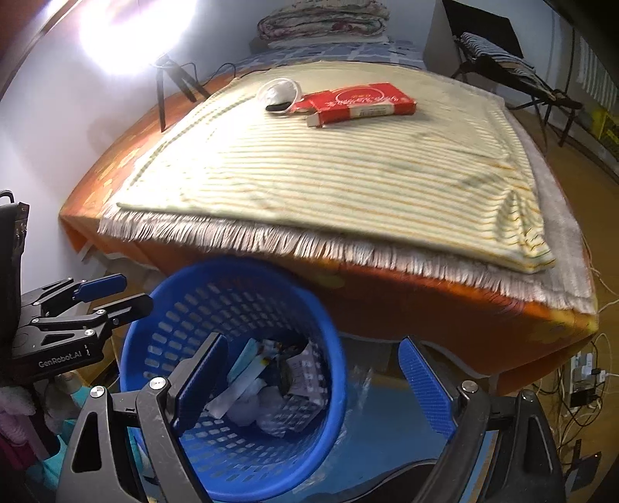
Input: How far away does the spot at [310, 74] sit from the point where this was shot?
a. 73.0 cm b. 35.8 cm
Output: b. 35.8 cm
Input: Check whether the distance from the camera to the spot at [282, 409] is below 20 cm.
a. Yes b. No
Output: b. No
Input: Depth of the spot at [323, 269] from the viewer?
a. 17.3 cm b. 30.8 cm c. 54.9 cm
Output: a. 17.3 cm
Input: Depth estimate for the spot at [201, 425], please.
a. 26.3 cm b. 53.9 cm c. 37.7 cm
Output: a. 26.3 cm
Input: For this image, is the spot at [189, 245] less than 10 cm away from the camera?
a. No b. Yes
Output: a. No
